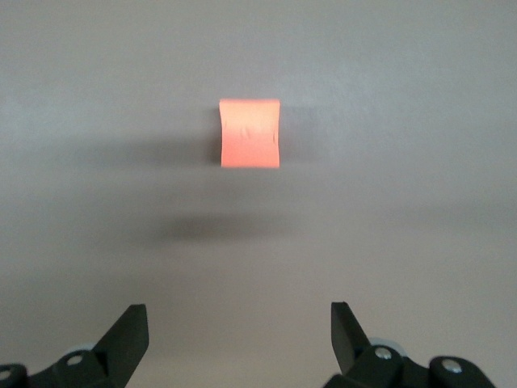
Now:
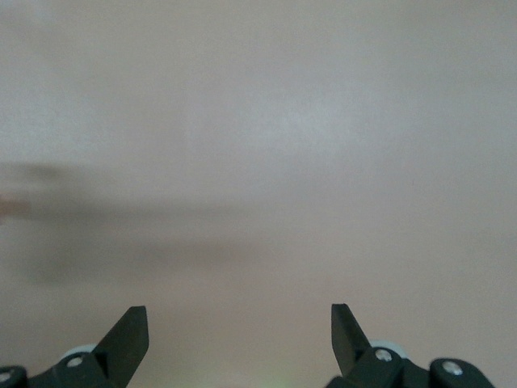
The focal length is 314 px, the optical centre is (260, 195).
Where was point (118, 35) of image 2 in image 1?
[24, 31]
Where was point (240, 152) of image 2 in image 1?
[245, 225]
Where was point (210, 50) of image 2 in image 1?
[188, 55]
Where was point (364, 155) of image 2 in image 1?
[448, 225]
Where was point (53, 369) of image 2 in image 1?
on the gripper
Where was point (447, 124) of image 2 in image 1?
out of view
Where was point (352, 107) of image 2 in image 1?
[433, 147]
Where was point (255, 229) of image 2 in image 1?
[271, 339]
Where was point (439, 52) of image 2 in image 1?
out of view
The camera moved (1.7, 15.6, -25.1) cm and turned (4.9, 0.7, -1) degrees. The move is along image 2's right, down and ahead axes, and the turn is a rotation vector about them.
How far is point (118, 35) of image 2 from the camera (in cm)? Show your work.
In image 1: (24, 31)
Lens distortion: small
With the camera's turn undone = (24, 31) rotated by (-4.9, -0.7, 1) degrees = (30, 59)
Parallax in x = 30 - 118 = -88 px
Pixels from centre = 30 - 260 = -230 px
Depth = (focal length * move right - pixels from centre * move ahead) / parallax = (314 * 1.7 - (-230) * (-25.1)) / (-88) = (533.8 - 5773) / (-88) = -5239.2 / (-88) = 59.5 cm
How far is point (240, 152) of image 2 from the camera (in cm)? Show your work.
In image 1: (245, 225)
Lens distortion: small
With the camera's turn undone = (245, 225) rotated by (-4.9, -0.7, 1) degrees = (240, 252)
Parallax in y = 252 - 152 = 100 px
Pixels from centre = 252 - 195 = 57 px
Depth = (focal length * move down - pixels from centre * move ahead) / parallax = (314 * 15.6 - 57 * (-25.1)) / 100 = (4898.4 - (-1430.7)) / 100 = 6329.1 / 100 = 63.3 cm
